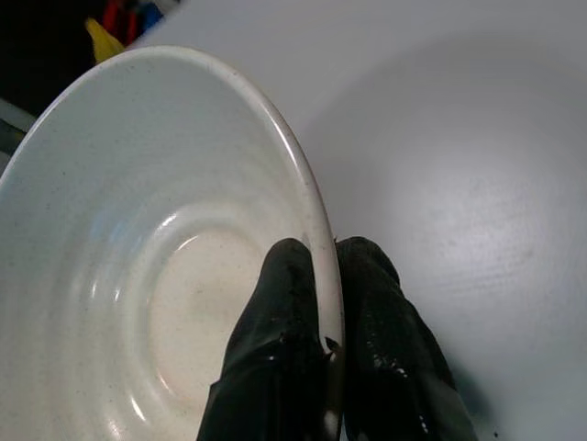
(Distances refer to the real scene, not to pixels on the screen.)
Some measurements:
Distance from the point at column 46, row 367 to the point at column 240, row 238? Approximately 10.2 cm.
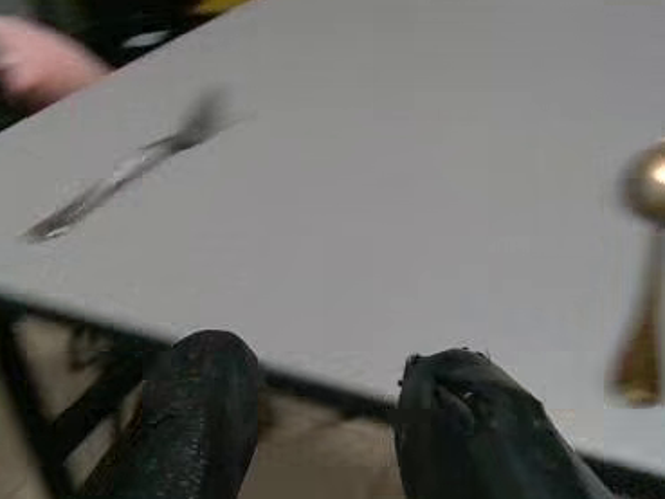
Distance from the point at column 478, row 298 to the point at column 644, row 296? Approximately 6.5 cm.
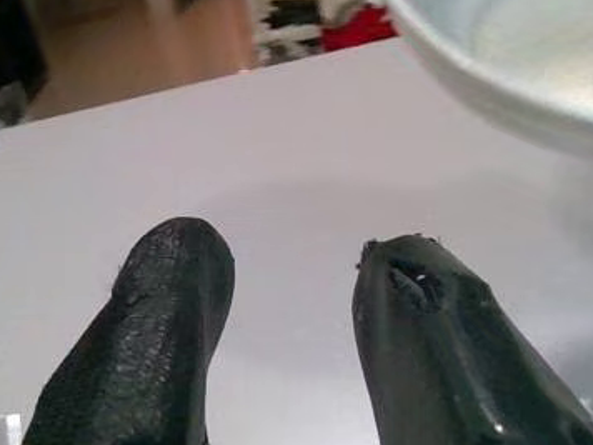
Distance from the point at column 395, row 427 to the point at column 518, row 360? Approximately 1.8 cm.
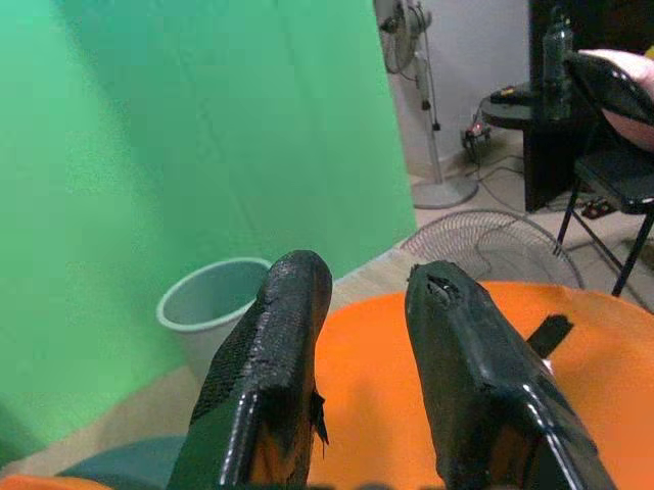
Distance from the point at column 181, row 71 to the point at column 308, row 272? Approximately 27.1 cm.
